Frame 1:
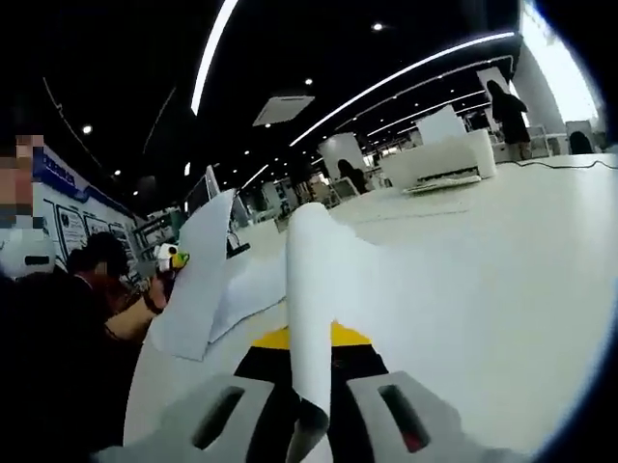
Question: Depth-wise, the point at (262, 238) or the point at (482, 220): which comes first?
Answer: The point at (482, 220).

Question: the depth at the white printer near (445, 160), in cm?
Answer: Approx. 52.3 cm.

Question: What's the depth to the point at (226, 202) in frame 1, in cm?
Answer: Approx. 33.1 cm.

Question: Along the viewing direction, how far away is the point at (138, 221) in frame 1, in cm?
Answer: Approx. 407.8 cm.

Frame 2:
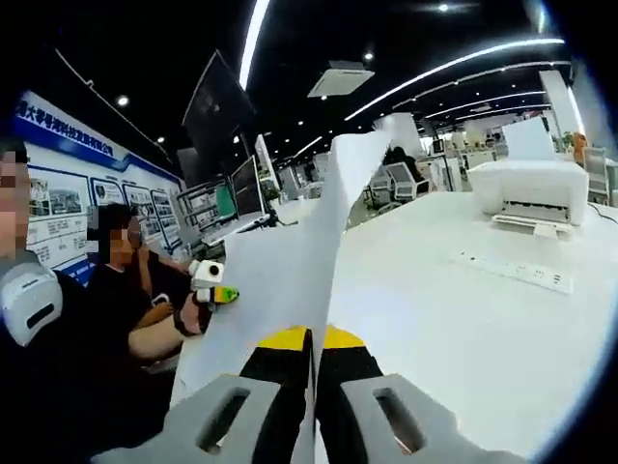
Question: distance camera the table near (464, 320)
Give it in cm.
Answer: Approx. 19.7 cm.

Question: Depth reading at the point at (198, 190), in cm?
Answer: Approx. 476.0 cm.

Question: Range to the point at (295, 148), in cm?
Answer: Approx. 494.9 cm.

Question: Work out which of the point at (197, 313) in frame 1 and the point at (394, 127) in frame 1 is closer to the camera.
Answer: The point at (197, 313) in frame 1.

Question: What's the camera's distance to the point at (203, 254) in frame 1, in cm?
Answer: Approx. 31.2 cm.

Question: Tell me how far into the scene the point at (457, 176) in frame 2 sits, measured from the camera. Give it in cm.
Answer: Approx. 316.2 cm.

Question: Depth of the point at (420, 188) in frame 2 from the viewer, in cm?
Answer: Approx. 245.9 cm.

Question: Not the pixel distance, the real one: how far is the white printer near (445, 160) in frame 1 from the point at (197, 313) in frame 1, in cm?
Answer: Approx. 75.1 cm.

